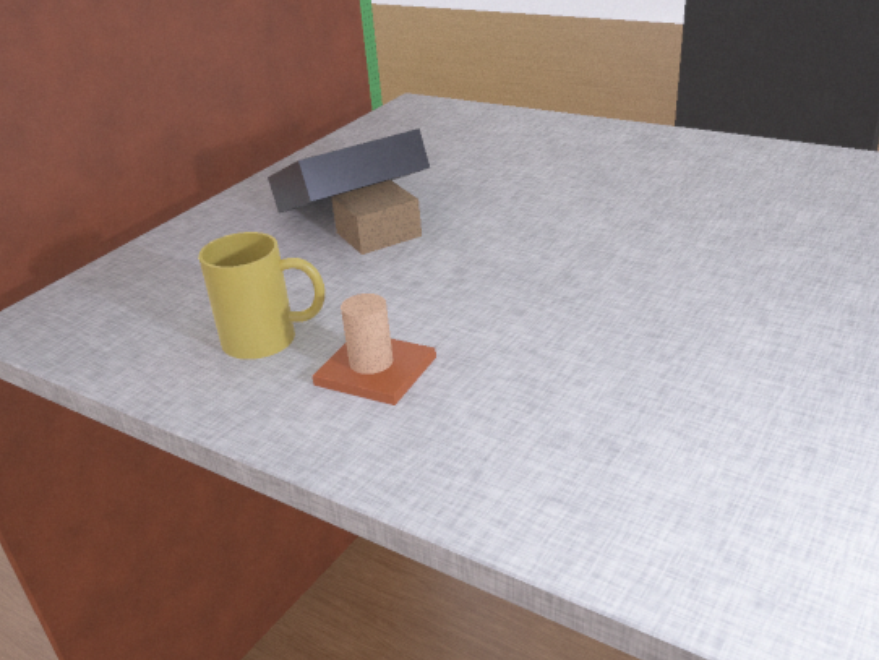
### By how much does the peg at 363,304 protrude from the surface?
Roughly 5.8 cm

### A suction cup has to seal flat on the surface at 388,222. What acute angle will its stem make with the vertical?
Roughly 90°

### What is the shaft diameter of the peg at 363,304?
Roughly 3.9 cm

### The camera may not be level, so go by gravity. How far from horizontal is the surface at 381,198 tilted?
Roughly 0°

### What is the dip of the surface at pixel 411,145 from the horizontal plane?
Roughly 65°

